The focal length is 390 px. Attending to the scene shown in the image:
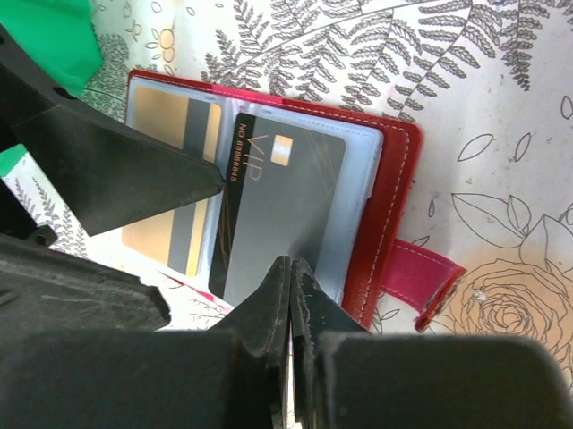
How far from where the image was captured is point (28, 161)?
297mm

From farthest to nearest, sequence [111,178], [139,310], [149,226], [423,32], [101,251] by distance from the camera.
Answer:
1. [101,251]
2. [149,226]
3. [111,178]
4. [423,32]
5. [139,310]

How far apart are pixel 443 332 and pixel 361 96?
9.2 cm

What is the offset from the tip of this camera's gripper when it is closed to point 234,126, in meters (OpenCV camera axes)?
(-0.024, -0.058, 0.017)

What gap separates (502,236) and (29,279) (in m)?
0.135

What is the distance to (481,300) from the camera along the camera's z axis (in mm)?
129

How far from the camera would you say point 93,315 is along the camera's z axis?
0.099 m

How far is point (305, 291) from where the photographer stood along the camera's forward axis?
4.14 inches

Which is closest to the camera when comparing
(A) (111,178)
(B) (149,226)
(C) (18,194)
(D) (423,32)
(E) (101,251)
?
(D) (423,32)

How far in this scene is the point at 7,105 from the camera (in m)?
0.159

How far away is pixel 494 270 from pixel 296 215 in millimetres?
73

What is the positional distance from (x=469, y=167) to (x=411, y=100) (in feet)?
0.100

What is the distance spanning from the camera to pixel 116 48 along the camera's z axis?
220 millimetres

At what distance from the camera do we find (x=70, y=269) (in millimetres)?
95

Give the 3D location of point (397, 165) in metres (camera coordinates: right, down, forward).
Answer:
(0.039, -0.017, 0.134)

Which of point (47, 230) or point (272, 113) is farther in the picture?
point (47, 230)

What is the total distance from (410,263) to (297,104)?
76mm

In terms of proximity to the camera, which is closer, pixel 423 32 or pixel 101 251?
pixel 423 32

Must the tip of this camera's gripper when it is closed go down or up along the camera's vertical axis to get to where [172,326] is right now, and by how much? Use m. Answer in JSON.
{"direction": "down", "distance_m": 0.045}

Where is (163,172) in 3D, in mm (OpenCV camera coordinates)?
(-54, -18, 170)

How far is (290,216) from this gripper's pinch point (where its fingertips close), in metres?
0.020

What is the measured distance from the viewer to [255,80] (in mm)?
169

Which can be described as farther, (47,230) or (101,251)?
(101,251)

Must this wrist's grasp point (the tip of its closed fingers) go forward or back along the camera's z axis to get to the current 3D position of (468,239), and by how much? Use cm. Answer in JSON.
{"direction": "back", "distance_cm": 2.1}

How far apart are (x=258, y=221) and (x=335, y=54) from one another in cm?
7.3

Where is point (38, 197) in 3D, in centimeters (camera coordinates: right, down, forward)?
(-18.8, -1.3, 29.5)

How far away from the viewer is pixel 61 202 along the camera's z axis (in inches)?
10.88
